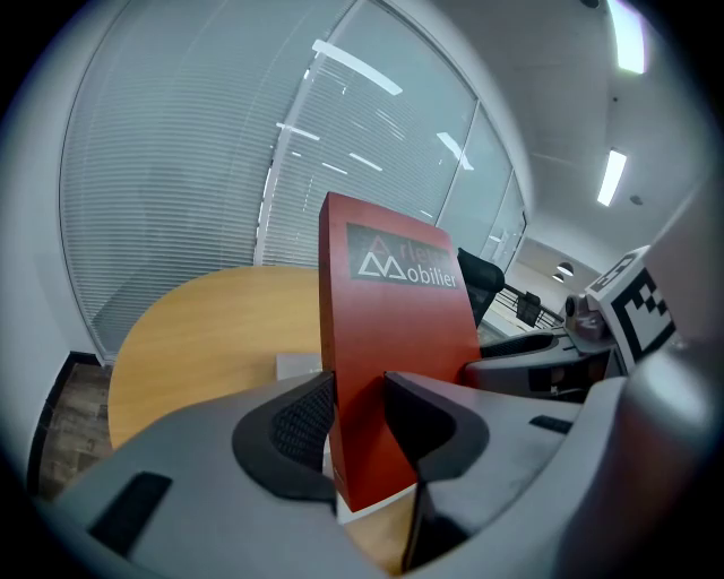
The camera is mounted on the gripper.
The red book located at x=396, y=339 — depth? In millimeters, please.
Around 129 mm.
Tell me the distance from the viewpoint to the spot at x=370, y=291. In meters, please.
0.132 m.
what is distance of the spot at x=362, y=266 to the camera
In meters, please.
Maybe 0.135 m.
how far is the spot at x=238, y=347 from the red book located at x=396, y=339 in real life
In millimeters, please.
Somewhere around 352 mm.
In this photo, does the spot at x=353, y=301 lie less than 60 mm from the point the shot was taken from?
nope
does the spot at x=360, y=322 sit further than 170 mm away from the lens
nope
